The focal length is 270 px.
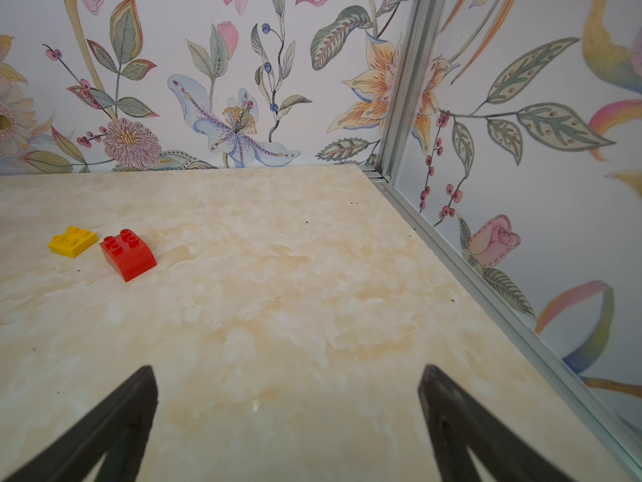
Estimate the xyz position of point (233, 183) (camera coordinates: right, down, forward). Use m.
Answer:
(-0.143, -0.086, 0.415)

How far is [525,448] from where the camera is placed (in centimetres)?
6.9

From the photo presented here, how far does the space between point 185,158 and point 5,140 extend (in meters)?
0.27

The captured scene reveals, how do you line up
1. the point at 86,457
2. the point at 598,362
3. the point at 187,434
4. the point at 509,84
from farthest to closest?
1. the point at 509,84
2. the point at 598,362
3. the point at 187,434
4. the point at 86,457

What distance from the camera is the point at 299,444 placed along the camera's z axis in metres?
0.17

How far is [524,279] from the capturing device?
343mm

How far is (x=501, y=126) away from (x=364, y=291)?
0.854ft

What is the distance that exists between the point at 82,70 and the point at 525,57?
1.893 ft

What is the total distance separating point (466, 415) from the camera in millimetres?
80

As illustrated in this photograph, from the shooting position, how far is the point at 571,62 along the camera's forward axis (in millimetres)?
283

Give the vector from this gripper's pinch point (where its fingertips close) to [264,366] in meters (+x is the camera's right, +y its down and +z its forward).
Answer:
(-0.033, 0.042, 0.109)

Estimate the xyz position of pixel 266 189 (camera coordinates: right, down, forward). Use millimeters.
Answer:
(-88, -76, 413)

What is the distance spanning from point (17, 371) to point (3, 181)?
35.1 cm

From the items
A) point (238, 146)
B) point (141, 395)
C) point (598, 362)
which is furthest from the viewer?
point (238, 146)

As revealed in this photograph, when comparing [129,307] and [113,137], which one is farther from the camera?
[113,137]

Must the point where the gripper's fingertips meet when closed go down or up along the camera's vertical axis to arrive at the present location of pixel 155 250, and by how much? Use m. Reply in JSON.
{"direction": "up", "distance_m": 0.038}

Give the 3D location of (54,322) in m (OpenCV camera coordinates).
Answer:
(-0.224, 0.064, 0.201)

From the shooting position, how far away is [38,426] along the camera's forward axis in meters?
0.15

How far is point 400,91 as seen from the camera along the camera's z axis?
1.600 ft

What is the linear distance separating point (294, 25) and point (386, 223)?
12.27 inches

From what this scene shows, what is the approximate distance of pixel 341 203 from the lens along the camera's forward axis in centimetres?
40.8

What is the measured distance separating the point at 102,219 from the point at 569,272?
52.2cm

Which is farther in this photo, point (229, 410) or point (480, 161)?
point (480, 161)

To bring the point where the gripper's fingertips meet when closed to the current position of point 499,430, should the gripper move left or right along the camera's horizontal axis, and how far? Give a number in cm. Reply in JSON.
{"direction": "right", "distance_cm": 5.5}

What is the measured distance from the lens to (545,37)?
0.30 metres

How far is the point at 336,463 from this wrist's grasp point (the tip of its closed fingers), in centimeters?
10.8

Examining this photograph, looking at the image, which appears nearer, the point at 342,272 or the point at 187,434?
the point at 187,434
